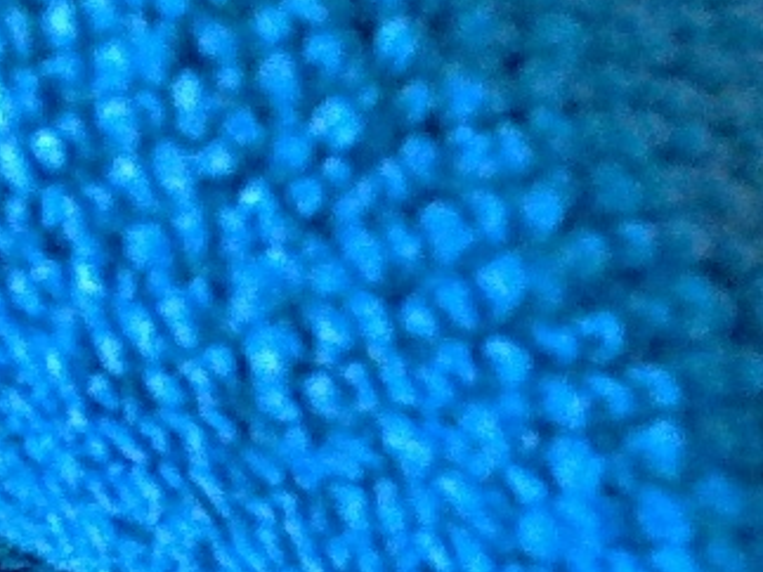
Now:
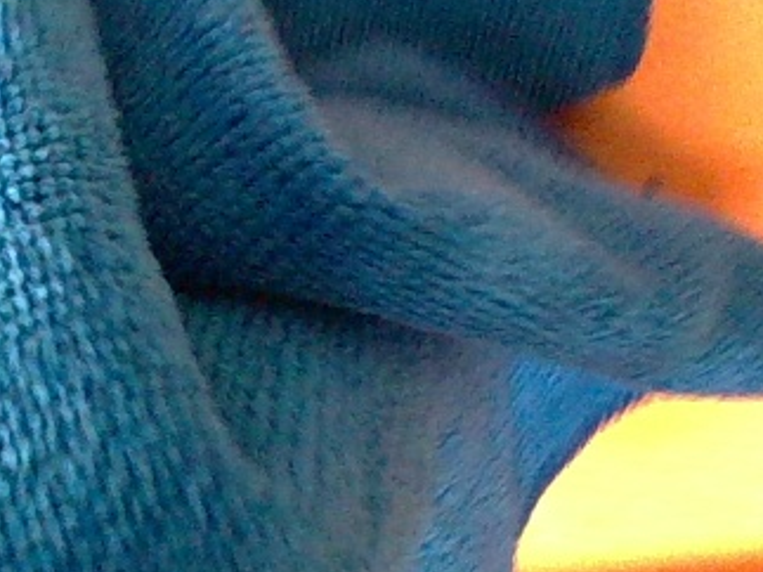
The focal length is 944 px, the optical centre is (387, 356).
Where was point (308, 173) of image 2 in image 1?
moved
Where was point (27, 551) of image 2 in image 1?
moved
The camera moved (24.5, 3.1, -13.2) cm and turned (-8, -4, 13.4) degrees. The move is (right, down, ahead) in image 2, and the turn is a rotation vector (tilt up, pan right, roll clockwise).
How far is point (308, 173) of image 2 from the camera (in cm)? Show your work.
In image 1: it moved, so can't triangulate
Depth ≈ 8.2 cm
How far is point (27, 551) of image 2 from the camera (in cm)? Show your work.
In image 1: it moved, so can't triangulate
Depth ≈ 6.6 cm
